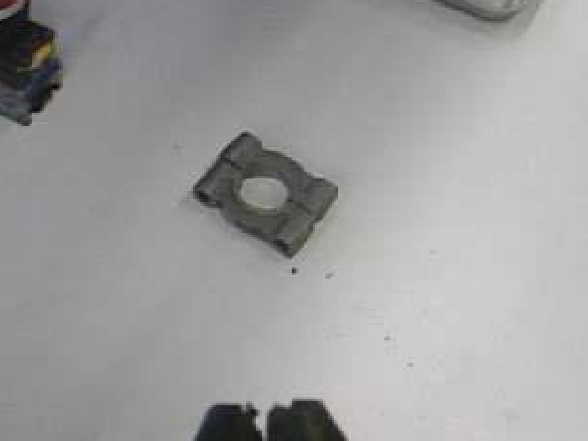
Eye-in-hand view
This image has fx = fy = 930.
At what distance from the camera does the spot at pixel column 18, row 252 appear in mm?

387

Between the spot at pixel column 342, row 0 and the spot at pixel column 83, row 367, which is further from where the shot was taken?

spot at pixel column 342, row 0

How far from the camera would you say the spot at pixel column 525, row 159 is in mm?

437

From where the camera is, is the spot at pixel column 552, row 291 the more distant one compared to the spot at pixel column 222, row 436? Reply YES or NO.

YES

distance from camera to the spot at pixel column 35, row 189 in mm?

405

